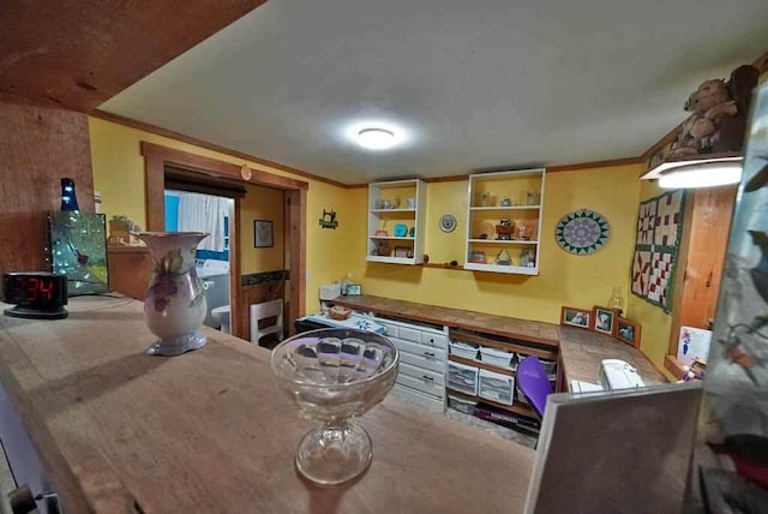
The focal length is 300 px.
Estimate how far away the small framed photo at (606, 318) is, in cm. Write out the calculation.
Edges: (606, 307), (606, 333)
Real size ≈ 20.4 cm
Apparent size = 333 − 307 = 26 px
Distance from the camera = focal length × real size / apparent size = 300 × 20.4 / 26 = 235.4 cm
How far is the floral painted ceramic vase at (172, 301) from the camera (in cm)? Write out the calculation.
Edges: (172, 232), (172, 356)
Real size ≈ 28.6 cm
Apparent size = 356 − 232 = 124 px
Distance from the camera = focal length × real size / apparent size = 300 × 28.6 / 124 = 69.2 cm
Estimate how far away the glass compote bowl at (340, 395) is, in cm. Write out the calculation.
Edges: (334, 327), (334, 484)
Real size ≈ 21.5 cm
Apparent size = 484 − 327 = 157 px
Distance from the camera = focal length × real size / apparent size = 300 × 21.5 / 157 = 41.1 cm
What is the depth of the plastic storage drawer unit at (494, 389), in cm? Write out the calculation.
Edges: (478, 381), (514, 391)
Real size ≈ 30.9 cm
Apparent size = √((514 − 478)² + (391 − 381)²) = 37 px
Distance from the camera = focal length × real size / apparent size = 300 × 30.9 / 37 = 250.5 cm
